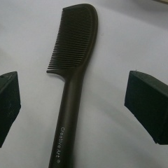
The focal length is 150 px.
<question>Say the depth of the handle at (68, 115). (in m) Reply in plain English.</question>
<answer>Around 0.140 m.</answer>
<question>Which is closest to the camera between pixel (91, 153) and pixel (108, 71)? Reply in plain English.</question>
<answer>Pixel (91, 153), it seems.</answer>
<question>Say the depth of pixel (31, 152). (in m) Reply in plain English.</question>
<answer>About 0.148 m from the camera.</answer>
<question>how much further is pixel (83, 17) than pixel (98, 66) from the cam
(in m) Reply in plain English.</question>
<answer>My estimate is 0.026 m.</answer>
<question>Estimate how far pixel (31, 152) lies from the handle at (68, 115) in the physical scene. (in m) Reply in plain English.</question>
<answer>The distance is about 0.055 m.</answer>
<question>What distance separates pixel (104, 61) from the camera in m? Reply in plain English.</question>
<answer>0.172 m, roughly.</answer>
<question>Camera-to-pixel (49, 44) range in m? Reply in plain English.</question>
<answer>0.196 m or so.</answer>
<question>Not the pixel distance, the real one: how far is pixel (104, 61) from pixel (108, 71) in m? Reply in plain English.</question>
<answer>The distance is about 0.013 m.</answer>
